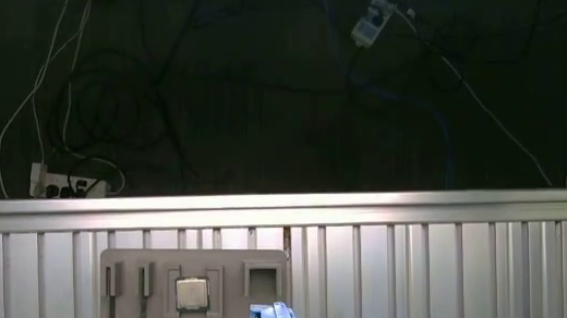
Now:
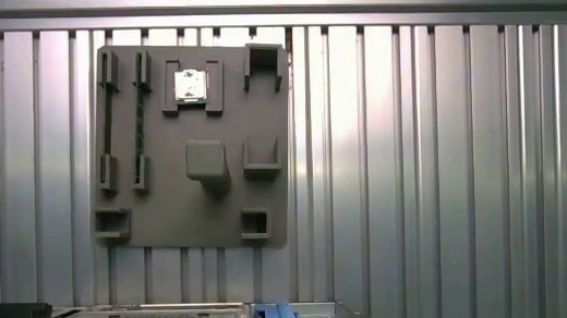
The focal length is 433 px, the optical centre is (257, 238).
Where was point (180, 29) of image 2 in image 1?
[181, 230]
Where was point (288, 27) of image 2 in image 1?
[286, 227]
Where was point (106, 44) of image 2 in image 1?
[109, 246]
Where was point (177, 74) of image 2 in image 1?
[178, 282]
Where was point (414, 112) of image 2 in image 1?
[409, 308]
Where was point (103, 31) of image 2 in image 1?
[105, 231]
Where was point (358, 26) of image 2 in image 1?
[354, 225]
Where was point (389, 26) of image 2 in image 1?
[385, 225]
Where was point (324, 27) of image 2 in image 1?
[321, 227]
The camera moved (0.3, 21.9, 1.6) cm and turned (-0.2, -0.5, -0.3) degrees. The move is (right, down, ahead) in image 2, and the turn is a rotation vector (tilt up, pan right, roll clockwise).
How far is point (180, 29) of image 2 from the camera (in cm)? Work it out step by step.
In image 1: (181, 230)
Lens distortion: small
With the camera's turn undone = (181, 230) rotated by (0.2, 0.5, 0.3) degrees = (185, 228)
Disparity in y = 228 - 29 = 199 px
Pixels from centre = 228 - 238 = -10 px
Depth = (focal length · move down - pixels from centre · move ahead) / disparity = (433 · 21.9 - (-10) · 1.6) / 199 = (9482.7 - (-16)) / 199 = 9498.7 / 199 = 47.7 cm
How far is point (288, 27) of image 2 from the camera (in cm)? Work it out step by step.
In image 1: (286, 227)
Lens distortion: small
With the camera's turn undone = (286, 227) rotated by (0.2, 0.5, 0.3) degrees = (290, 226)
Disparity in y = 226 - 27 = 199 px
Pixels from centre = 226 - 238 = -12 px
Depth = (focal length · move down - pixels from centre · move ahead) / disparity = (433 · 21.9 - (-12) · 1.6) / 199 = (9482.7 - (-19.2)) / 199 = 9501.9 / 199 = 47.7 cm
